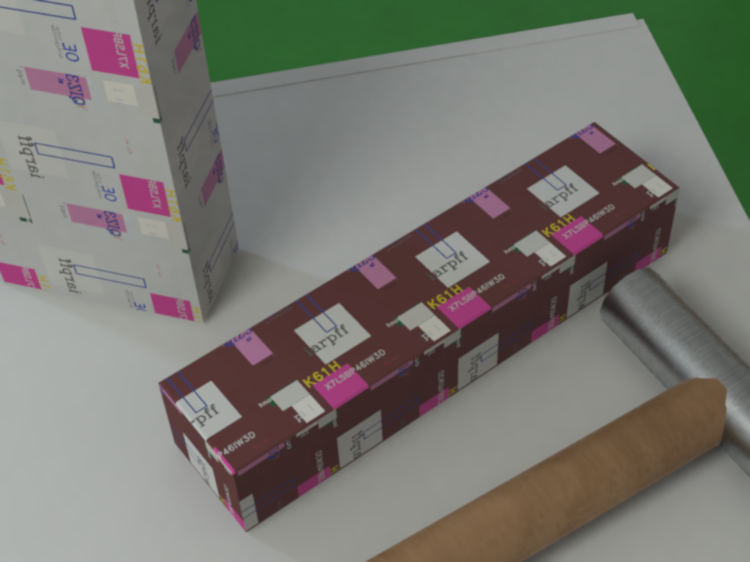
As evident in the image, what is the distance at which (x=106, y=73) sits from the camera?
1.397ft

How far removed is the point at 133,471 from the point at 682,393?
19.3 centimetres

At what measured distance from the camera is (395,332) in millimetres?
463

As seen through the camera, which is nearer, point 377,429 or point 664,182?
point 377,429

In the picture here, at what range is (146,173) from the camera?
45.8 cm

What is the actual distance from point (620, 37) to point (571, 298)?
6.60 inches

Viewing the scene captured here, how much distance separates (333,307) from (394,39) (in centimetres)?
76.4

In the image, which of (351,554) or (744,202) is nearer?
(351,554)

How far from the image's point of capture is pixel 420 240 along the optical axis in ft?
1.607

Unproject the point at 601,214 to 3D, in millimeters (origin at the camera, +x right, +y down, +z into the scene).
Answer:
(83, -25, 495)

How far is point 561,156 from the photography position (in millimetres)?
515

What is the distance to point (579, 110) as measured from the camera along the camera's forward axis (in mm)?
587

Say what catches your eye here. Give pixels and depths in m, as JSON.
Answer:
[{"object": "box", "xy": [416, 322], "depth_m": 0.466}]

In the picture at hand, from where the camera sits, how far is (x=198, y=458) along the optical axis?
46.2 centimetres

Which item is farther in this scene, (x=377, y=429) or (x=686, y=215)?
(x=686, y=215)

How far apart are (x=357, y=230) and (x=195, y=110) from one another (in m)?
0.105

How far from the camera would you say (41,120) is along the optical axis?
1.484 feet

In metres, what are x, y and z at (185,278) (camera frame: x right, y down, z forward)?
(-0.070, -0.001, 0.498)
